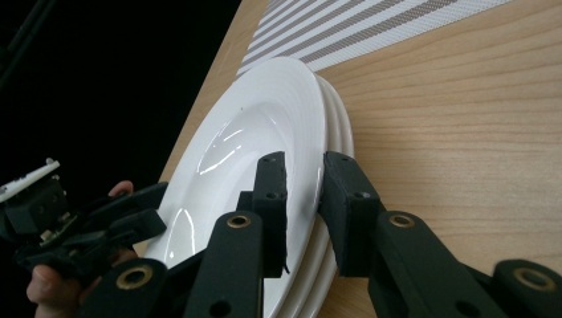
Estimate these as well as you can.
quick check: the spot at pixel x=544, y=187 or the top plate at pixel x=265, y=139 closer to cam?
=> I'd say the spot at pixel x=544, y=187.
Next: the spot at pixel x=329, y=192 or the spot at pixel x=257, y=27, which is closer to the camera?
=> The nearer one is the spot at pixel x=329, y=192.
The spot at pixel x=544, y=154 and the spot at pixel x=229, y=39: how much farther off is the second one (cm)?
=> About 46.2 centimetres.
which of the spot at pixel x=316, y=180 and the spot at pixel x=522, y=23 does the camera see from farther away
=> The spot at pixel x=522, y=23, it's more distant.
How far from the spot at pixel x=257, y=27 is the top plate at pixel x=265, y=139 (cm)?
=> ~30.4 centimetres
